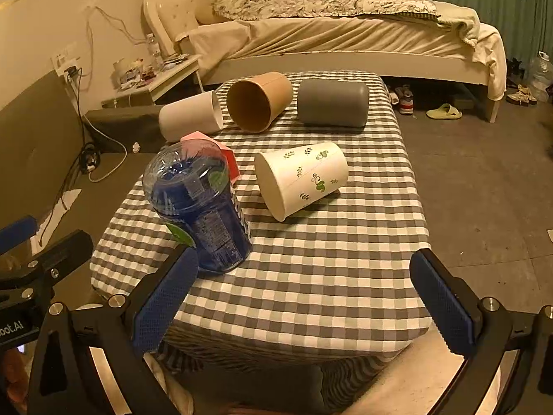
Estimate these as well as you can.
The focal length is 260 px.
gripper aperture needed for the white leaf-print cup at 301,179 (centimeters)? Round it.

About 6 centimeters

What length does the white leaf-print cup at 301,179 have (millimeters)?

About 93 millimeters

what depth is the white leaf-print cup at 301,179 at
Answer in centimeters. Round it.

About 23 centimeters

